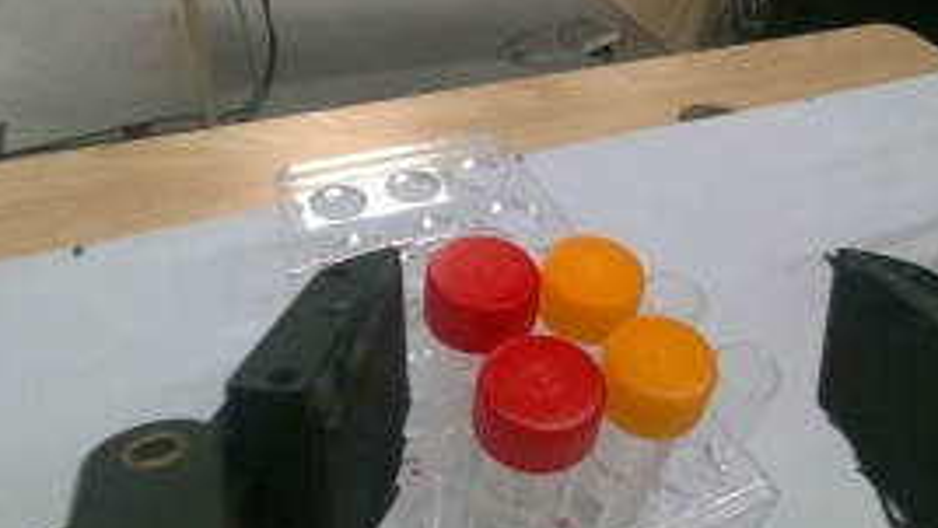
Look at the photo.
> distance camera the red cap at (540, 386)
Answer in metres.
0.119 metres
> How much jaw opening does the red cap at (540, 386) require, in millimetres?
20 millimetres
